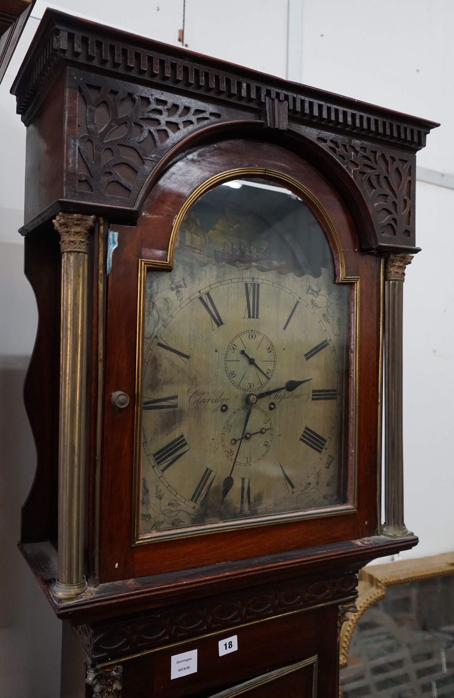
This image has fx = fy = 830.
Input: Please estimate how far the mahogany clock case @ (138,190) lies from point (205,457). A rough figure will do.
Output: It comes to 33 centimeters.
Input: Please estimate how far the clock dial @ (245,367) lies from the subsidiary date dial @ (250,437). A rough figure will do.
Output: It comes to 9 centimeters.
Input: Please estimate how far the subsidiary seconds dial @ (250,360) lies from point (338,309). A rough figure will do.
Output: It comes to 15 centimeters.
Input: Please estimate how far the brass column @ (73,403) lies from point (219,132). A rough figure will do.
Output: It comes to 37 centimeters.
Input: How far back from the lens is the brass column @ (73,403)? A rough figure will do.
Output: 93 centimeters or so.
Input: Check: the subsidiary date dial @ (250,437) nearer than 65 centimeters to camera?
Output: No
